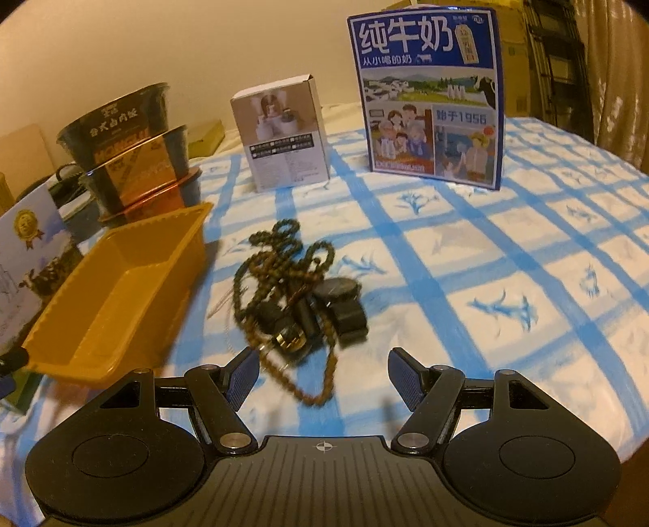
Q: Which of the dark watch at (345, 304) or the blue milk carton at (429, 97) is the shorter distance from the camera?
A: the dark watch
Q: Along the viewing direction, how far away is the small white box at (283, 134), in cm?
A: 46 cm
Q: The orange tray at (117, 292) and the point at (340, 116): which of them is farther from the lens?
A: the point at (340, 116)
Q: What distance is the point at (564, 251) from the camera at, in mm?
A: 269 mm
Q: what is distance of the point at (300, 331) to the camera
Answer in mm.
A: 228 mm
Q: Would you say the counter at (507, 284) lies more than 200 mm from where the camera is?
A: yes
